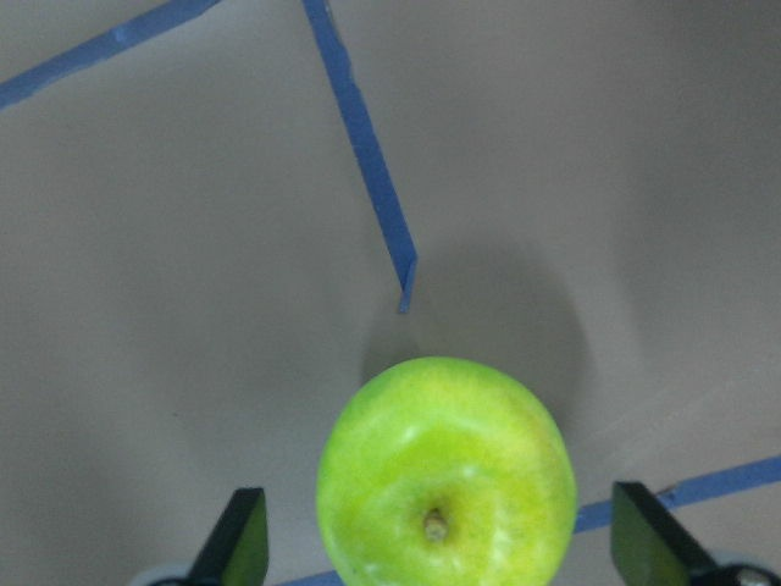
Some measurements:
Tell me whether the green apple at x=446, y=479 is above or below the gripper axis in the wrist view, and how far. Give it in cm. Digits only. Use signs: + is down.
-0.4
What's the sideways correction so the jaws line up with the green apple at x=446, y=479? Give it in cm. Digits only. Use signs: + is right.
0.3
